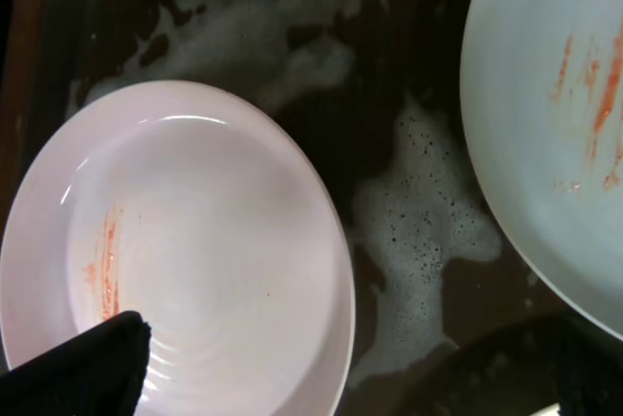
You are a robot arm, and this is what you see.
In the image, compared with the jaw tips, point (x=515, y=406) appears lower.
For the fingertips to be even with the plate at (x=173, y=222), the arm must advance 4.1 inches.
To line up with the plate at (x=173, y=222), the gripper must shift left.
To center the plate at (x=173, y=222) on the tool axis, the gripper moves 3.3 inches left and 1.3 inches down.
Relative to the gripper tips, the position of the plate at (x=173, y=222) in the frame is higher.
